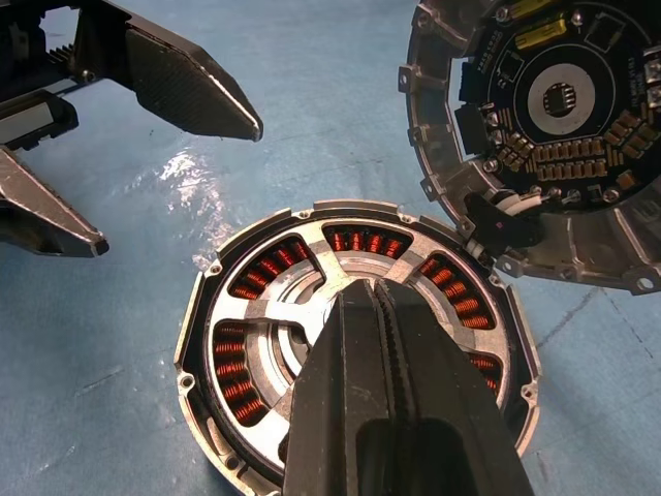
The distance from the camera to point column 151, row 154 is 20 cm.
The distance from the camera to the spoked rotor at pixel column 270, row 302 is 12 cm.
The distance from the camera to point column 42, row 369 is 13 cm.
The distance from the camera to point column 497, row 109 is 11 cm.
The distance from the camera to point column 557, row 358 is 14 cm.
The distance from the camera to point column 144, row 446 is 12 cm.
